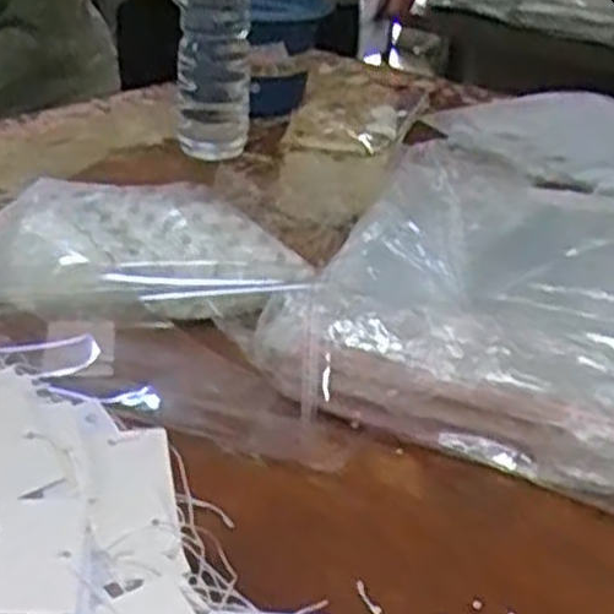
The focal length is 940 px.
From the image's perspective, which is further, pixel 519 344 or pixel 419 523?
pixel 519 344

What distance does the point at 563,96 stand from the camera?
1164 millimetres

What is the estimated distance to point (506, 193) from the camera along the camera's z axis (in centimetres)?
85.0

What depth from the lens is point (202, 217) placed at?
787mm

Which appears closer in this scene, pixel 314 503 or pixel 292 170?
pixel 314 503

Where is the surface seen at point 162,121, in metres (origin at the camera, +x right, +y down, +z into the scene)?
(-0.188, -0.240, 1.233)

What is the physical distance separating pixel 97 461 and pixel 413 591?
0.182 metres

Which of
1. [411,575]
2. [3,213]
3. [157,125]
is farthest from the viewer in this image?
[157,125]

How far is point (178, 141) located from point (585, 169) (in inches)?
17.53

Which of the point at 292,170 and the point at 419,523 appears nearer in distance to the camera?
the point at 419,523

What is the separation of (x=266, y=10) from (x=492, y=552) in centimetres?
69.4

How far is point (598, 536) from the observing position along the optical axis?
0.547 meters

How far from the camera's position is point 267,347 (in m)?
0.630

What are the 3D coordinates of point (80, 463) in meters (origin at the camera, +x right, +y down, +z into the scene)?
(-0.117, 0.081, 0.481)

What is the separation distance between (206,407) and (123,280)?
140 millimetres

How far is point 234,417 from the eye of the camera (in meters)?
0.644

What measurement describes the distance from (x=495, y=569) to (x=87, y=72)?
97.49 inches

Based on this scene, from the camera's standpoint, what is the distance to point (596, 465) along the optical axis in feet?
1.840

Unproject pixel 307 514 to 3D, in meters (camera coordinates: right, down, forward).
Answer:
(0.000, 0.123, 0.553)

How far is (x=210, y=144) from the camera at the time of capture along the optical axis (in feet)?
3.583

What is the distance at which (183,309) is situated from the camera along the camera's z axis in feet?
2.319

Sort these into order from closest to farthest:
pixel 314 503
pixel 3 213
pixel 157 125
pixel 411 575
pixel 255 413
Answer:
pixel 411 575 → pixel 314 503 → pixel 255 413 → pixel 3 213 → pixel 157 125

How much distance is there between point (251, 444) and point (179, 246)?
0.664ft
